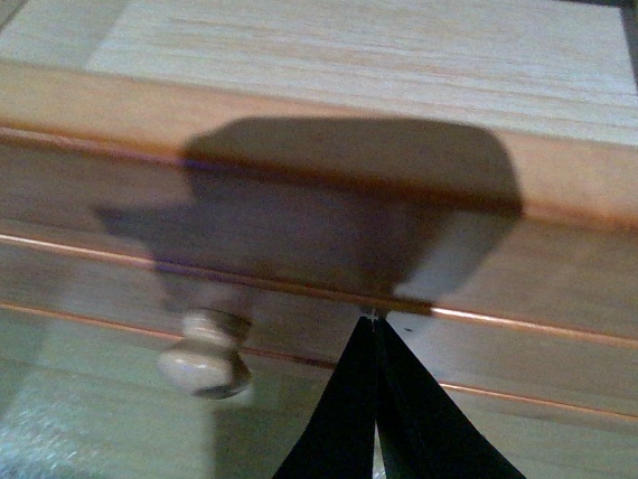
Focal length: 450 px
Out of the point at (178, 264) and the point at (174, 196), the one further from the camera is the point at (178, 264).
The point at (301, 124) appears at a camera distance of 63 mm.
Weighing the point at (330, 52) against the point at (521, 330) for camera distance, the nearer is the point at (521, 330).
